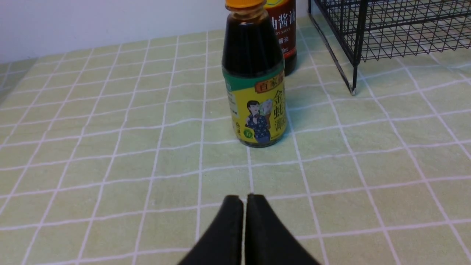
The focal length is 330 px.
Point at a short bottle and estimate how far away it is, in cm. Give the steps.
Pixel: (252, 53)
Opposite edges: (223, 74), (284, 71)
Size in pixels = sqrt((284 - 223)^2 + (74 - 71)^2) = 61 px
Actual size: about 5.5 cm
Distance from the camera = focal length * actual size / size in pixels = 330 * 5.5 / 61 = 29.8 cm
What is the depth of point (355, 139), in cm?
33.5
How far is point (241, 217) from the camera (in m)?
0.097
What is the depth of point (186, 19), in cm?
54.4
